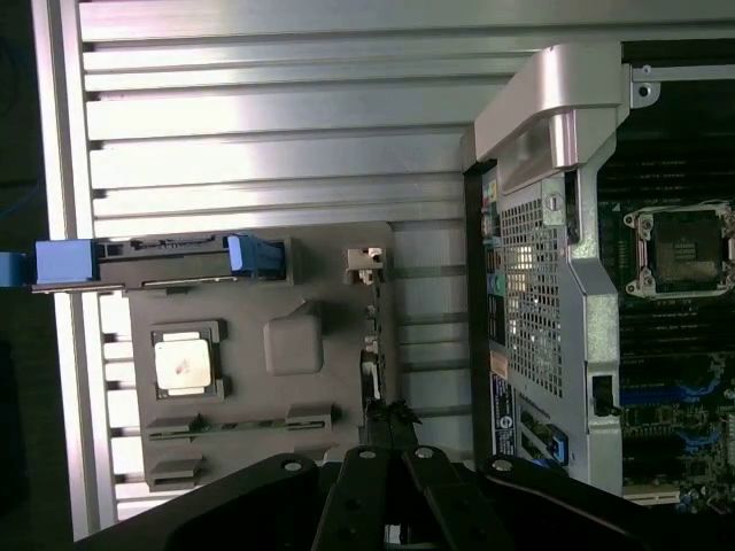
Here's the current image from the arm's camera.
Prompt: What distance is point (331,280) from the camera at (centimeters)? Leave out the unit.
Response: 37.5

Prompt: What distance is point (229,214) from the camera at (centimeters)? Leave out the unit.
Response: 37.7

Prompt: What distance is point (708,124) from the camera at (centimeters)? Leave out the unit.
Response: 32.1

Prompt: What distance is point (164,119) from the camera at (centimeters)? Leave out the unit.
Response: 37.3

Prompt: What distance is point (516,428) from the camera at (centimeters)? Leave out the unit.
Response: 37.0

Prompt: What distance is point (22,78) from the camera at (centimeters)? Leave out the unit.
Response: 119.7

